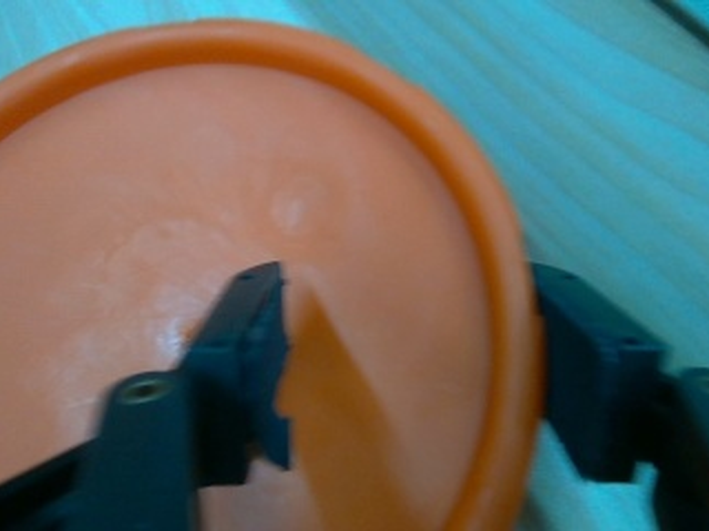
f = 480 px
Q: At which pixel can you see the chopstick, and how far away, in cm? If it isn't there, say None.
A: None
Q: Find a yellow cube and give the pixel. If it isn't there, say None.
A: None
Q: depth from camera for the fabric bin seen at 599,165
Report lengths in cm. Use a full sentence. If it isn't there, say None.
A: None
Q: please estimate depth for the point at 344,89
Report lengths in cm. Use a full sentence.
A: The distance between the lens and the point at 344,89 is 11.7 cm.
